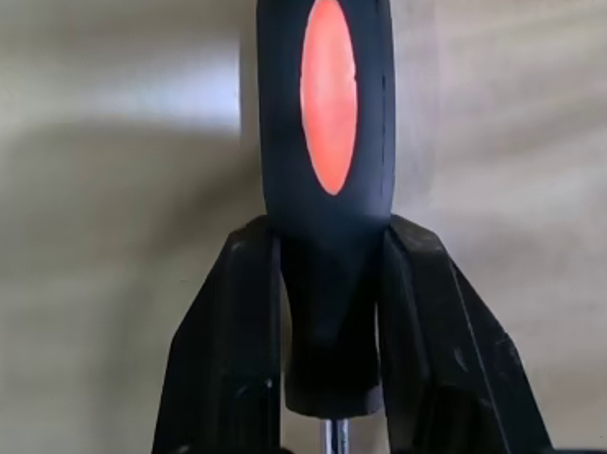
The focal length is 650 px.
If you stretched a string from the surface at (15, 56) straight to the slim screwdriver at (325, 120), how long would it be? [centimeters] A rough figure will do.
6
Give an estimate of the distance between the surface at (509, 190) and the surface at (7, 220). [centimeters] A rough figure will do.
10
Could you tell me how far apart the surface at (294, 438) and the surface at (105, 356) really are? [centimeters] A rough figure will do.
4
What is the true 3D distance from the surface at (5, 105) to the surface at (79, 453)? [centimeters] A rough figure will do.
7
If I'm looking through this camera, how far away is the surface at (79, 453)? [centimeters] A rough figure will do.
12
